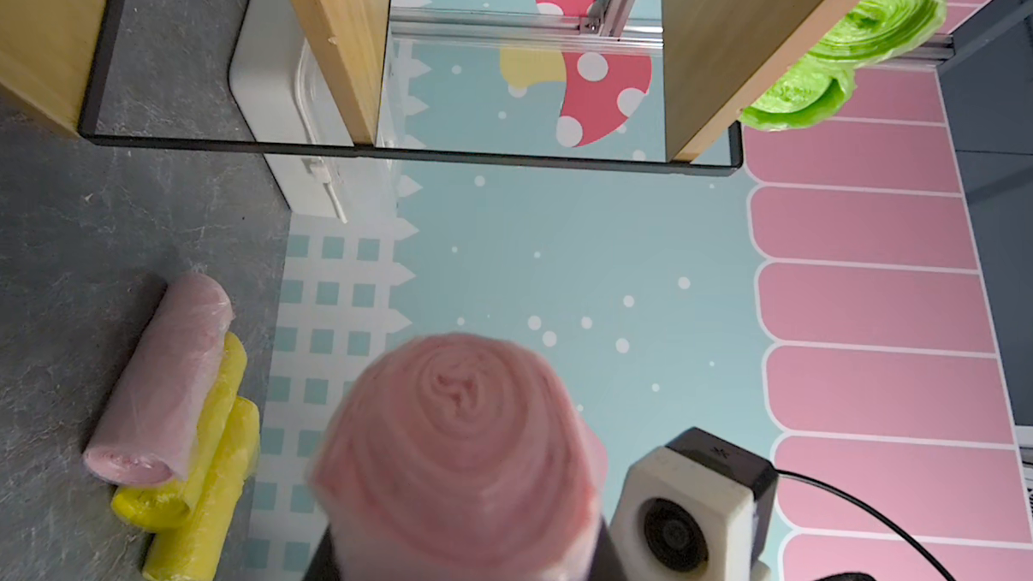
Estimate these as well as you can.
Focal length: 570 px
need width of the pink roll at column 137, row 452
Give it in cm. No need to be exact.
Close to 5 cm.

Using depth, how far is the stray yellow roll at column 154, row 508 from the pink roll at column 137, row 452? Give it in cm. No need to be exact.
I'd say 6 cm.

